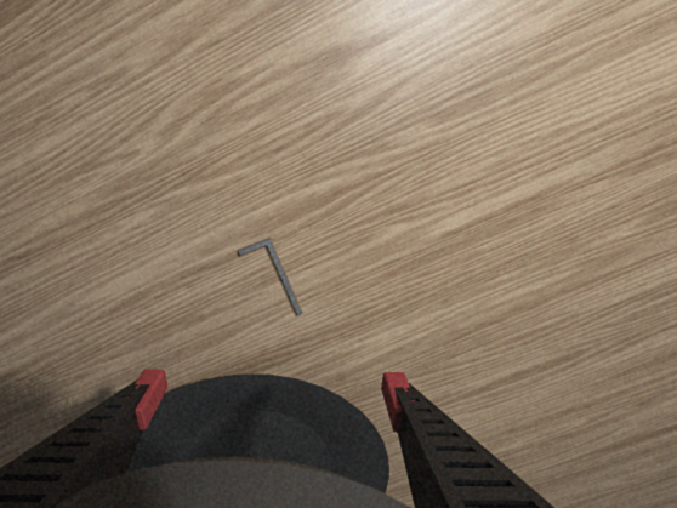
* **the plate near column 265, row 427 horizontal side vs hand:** left
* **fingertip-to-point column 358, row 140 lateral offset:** right by 0.042 meters
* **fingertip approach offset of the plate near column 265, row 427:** 0.110 meters
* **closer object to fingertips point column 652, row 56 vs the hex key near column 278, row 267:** the hex key near column 278, row 267
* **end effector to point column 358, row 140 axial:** 0.121 meters
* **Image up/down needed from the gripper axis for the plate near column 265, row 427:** down
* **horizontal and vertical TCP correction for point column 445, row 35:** right by 0.085 meters; up by 0.127 meters
